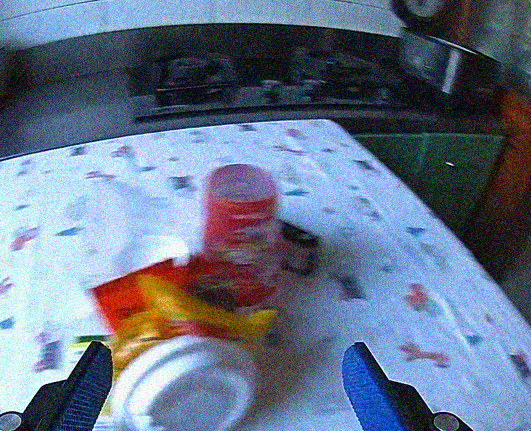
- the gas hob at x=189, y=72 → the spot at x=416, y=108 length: 23.6 inches
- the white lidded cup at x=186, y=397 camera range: 7.4 inches
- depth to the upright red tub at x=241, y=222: 10.5 inches
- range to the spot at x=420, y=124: 34.2 inches
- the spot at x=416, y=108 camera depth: 36.2 inches
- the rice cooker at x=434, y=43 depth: 35.4 inches
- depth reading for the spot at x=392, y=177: 21.6 inches
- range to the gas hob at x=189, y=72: 32.9 inches
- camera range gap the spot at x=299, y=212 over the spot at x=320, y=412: 7.9 inches
